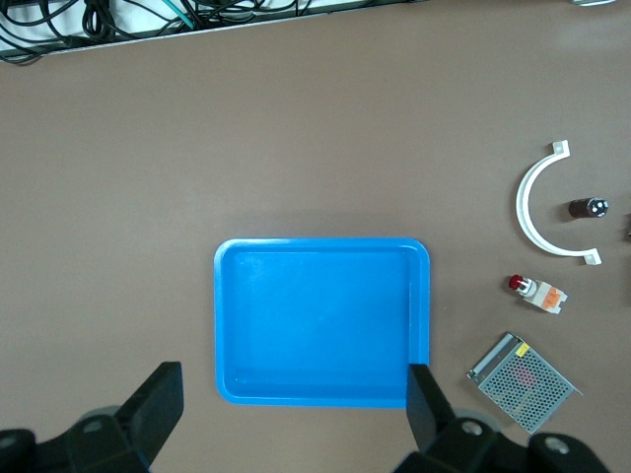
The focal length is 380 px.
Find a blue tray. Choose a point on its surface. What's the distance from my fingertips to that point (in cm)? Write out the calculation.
Where the fingertips would meet: pixel (294, 385), depth ≈ 16.4 cm
Blue tray: pixel (322, 317), depth ≈ 62.1 cm
Ahead = object depth - fingertip depth = 62.1 - 16.4 = 45.7 cm
Right of the fingertips ≈ 1.7 cm
Down from the fingertips ≈ 6.3 cm
Straight-line distance = √(ahead² + right² + down²) = √(45.7² + 1.7² + 6.3²) = 46.2 cm
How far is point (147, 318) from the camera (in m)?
0.637
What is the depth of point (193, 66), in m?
0.623
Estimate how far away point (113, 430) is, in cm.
10.4
